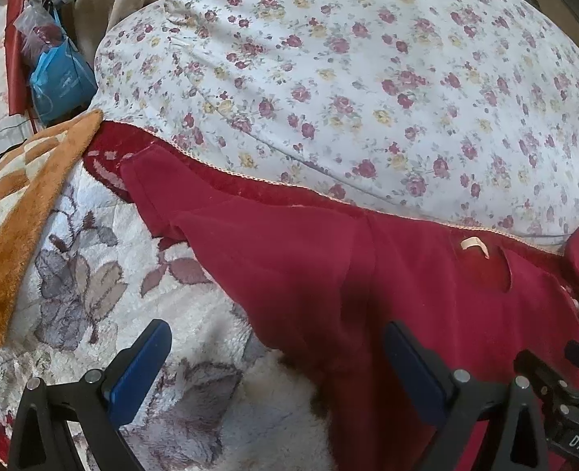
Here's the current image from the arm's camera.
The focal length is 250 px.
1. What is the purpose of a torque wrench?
A torque wrench is used to tighten a bolt or nut to a specified torque.
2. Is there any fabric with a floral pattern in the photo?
Yes, there is.
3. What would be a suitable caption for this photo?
Red cloth draped over floral upholstery
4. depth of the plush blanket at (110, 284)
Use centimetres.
20.9 cm
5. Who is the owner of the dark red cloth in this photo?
The photo does not show who owns the cloth, so I cannot tell.
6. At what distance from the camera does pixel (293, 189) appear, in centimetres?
34.7 cm
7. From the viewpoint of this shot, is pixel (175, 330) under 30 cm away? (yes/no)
yes
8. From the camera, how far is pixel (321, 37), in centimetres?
30.2 cm
